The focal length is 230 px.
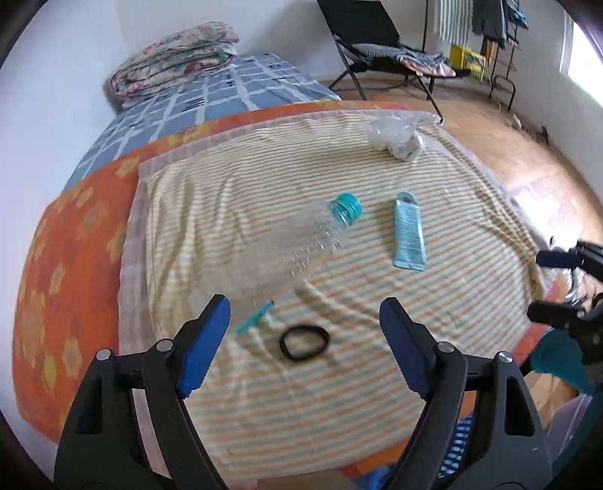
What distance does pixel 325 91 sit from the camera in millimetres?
602

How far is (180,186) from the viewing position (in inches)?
12.21

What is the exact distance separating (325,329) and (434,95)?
2.081m

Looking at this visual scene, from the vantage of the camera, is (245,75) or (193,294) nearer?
(193,294)

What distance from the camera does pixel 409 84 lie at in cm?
151.1

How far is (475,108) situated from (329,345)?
2.284 metres

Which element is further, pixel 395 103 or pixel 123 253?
pixel 395 103

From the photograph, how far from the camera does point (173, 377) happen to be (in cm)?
5.6

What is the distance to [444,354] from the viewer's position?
0.210 ft

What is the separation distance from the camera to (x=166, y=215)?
10.89 inches

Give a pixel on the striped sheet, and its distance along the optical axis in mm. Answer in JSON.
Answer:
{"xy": [338, 395], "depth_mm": 162}

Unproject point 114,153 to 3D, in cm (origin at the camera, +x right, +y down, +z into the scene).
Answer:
(-59.4, -26.5, 51.6)

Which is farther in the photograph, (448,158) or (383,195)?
(448,158)

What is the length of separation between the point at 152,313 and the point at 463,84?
9.431ft

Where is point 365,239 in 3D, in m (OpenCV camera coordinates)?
(0.069, 0.002, 0.251)

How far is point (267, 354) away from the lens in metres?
0.183

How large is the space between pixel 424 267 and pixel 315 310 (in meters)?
0.128

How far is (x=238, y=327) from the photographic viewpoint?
0.542 ft
